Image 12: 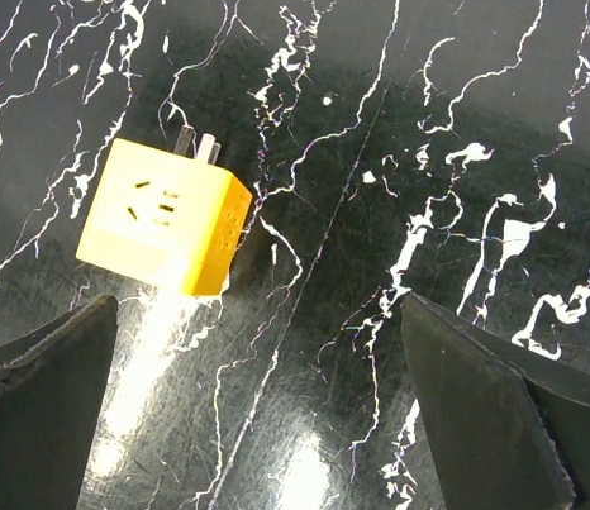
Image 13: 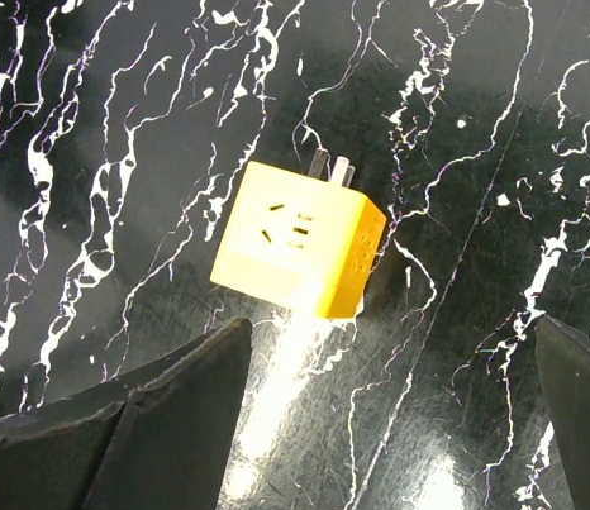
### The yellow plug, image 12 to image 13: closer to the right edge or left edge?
right edge

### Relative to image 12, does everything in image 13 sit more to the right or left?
right

